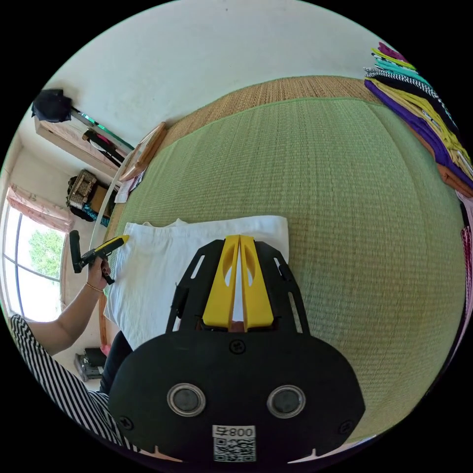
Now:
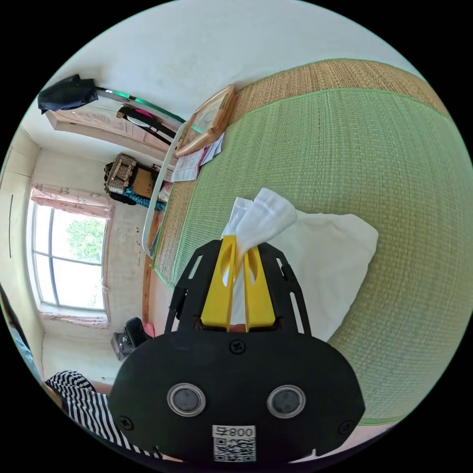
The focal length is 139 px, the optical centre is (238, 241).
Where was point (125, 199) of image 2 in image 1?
[83, 214]
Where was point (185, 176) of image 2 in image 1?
[122, 198]
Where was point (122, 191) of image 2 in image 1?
[81, 207]
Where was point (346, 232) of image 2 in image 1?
[168, 231]
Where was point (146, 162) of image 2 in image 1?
[105, 180]
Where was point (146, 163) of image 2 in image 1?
[105, 181]
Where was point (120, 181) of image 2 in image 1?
[80, 196]
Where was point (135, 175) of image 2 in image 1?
[94, 192]
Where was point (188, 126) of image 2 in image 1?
[132, 155]
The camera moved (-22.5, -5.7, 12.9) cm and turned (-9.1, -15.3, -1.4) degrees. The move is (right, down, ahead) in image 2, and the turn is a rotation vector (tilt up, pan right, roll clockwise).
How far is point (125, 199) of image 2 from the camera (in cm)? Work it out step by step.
Same point in image 1: (83, 214)
Lens distortion: too large to triangulate
Depth ~ 162.2 cm
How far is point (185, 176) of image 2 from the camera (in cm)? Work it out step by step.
Same point in image 1: (122, 198)
Lens distortion: too large to triangulate
Depth ~ 55.3 cm
